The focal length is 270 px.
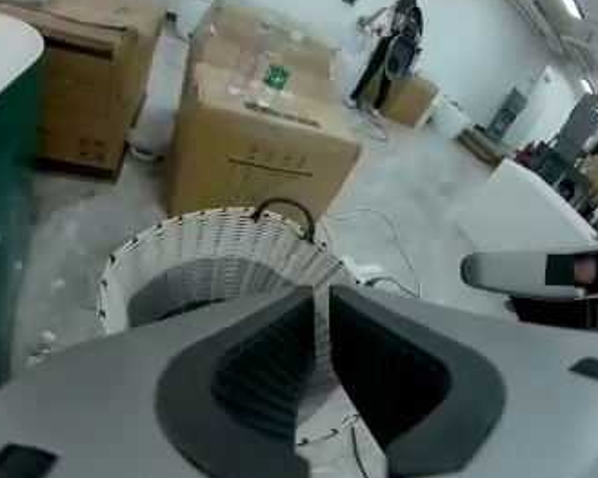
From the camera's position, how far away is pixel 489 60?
316.6cm

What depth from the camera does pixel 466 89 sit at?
353.8cm

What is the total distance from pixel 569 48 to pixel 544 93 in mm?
1049

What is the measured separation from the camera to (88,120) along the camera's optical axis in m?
0.64

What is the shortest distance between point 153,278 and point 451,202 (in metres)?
2.11

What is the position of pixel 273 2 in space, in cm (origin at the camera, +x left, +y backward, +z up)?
(33.5, -222.6, 249.8)

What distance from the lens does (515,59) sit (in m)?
3.18

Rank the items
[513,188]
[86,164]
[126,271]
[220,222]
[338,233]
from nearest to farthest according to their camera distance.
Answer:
[126,271] → [220,222] → [86,164] → [338,233] → [513,188]

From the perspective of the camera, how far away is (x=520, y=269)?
136 mm

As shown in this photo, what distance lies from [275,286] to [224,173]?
1.156ft

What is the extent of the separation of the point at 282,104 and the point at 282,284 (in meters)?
0.53

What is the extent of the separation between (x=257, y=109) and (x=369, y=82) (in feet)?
8.09

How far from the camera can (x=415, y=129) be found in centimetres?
310.0

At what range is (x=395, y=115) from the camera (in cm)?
292.5

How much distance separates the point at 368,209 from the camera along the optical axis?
1.45 meters

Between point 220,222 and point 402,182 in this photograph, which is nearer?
point 220,222

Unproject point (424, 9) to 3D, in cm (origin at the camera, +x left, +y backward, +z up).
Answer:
(-162.9, -246.5, 285.4)

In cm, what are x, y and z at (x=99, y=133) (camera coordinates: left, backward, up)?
(60.1, -68.1, 27.1)

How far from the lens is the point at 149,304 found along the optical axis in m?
0.52

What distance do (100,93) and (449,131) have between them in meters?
4.38

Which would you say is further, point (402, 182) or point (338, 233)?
point (402, 182)

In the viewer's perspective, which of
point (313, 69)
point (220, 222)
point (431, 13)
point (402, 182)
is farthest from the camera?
point (431, 13)
